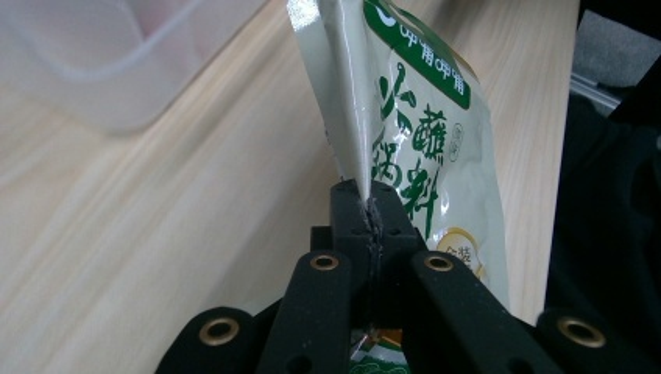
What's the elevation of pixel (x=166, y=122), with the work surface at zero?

0.0cm

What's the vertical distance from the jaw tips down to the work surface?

5.9cm

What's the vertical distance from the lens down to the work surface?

16.2cm

